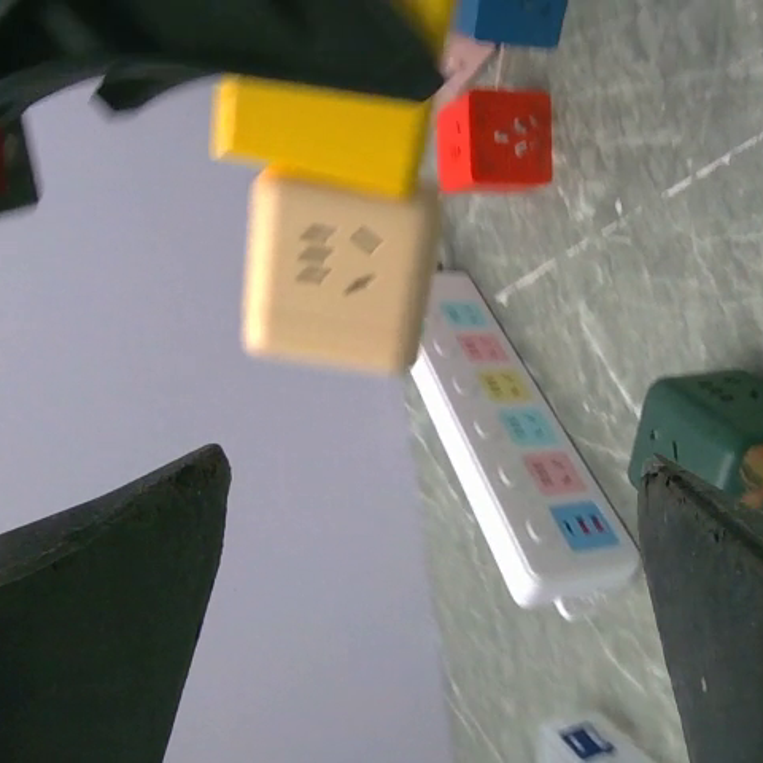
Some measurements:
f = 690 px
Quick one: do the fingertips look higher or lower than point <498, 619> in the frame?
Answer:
Higher.
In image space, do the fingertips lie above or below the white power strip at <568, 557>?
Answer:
Above.
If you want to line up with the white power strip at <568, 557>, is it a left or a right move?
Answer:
Right.
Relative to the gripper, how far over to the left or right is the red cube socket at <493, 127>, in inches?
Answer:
0.9 in right.
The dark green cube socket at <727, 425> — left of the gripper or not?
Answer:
No.
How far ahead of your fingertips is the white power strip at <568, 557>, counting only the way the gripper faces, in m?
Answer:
Approx. 0.089 m.
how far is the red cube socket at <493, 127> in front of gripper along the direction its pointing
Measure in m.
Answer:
Approx. 0.324 m.
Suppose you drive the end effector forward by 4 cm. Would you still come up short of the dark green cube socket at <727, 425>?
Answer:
Yes.
